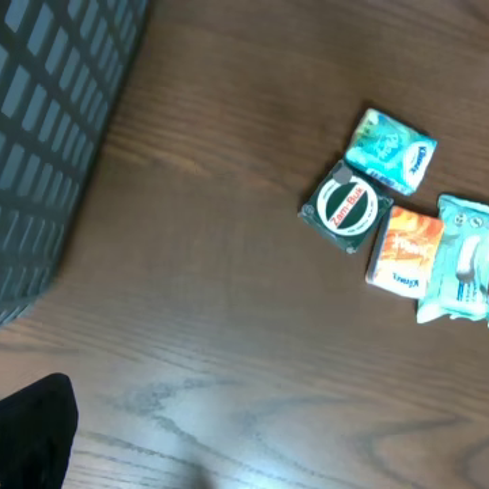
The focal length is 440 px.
- Is the green packet located at (345, 208) narrow enough for the fingers, given they open to 4 cm?
Options: No | Yes
- No
- With respect to the green packet located at (345, 208), what is the relative position of the pale mint soft plastic packet located at (481, 230) along the camera's left/right, up/down and forward/back axes?
Options: 12 cm left, 2 cm down, 0 cm back | 12 cm right, 2 cm down, 0 cm back
- 12 cm right, 2 cm down, 0 cm back
